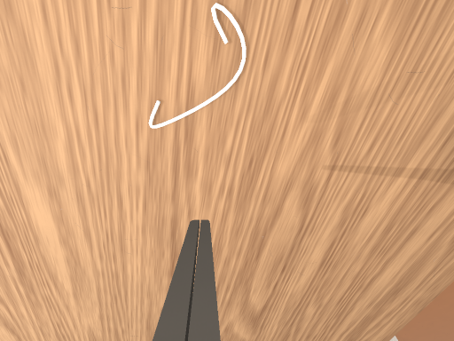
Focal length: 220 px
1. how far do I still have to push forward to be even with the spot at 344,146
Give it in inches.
3.1 inches
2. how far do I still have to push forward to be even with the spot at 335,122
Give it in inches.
3.2 inches
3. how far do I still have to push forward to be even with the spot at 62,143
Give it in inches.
3.4 inches
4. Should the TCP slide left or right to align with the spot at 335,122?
right
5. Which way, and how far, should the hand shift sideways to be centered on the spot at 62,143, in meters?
left 0.131 meters
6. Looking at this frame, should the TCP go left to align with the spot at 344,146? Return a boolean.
false
